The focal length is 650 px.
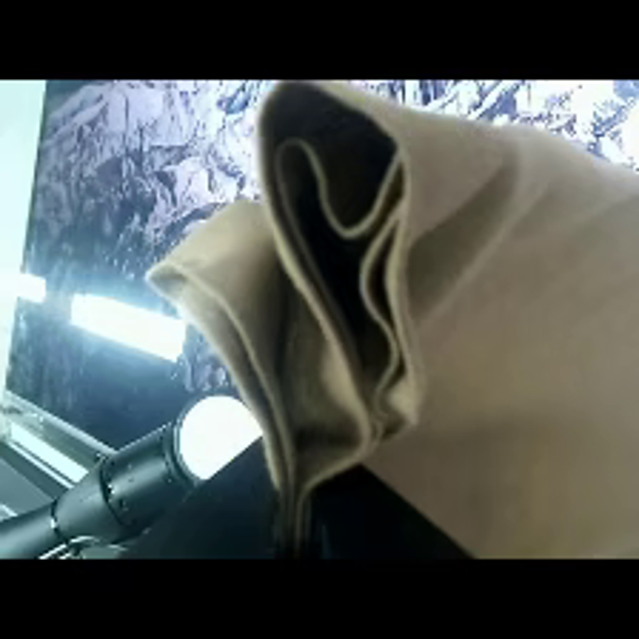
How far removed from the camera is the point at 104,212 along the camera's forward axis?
0.857 m

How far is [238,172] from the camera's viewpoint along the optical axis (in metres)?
0.664

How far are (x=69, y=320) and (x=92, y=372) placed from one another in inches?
3.89

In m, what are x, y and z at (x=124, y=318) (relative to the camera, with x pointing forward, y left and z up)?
(0.809, 0.190, 0.045)

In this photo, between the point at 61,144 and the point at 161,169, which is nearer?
the point at 161,169

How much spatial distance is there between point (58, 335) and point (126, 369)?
0.616ft

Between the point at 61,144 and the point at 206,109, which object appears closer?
the point at 206,109

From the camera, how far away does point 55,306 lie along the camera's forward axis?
3.091 ft

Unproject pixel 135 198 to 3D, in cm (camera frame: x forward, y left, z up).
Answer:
(80.3, 17.5, 19.2)

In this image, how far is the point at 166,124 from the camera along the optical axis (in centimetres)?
76.3

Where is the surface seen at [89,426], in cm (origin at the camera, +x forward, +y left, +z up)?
(85.5, 24.5, -9.4)

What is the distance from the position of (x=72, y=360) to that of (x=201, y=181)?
13.23 inches

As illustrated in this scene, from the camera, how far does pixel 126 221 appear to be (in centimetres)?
81.6

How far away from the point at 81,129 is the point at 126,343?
33.0 centimetres

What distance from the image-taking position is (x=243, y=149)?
66.0 cm

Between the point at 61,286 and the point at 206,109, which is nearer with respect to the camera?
the point at 206,109

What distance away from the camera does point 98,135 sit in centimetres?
87.6

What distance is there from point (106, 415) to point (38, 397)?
194 millimetres

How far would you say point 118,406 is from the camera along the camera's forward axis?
0.809m

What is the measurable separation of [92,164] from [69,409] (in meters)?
0.335

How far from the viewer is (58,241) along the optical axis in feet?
3.096
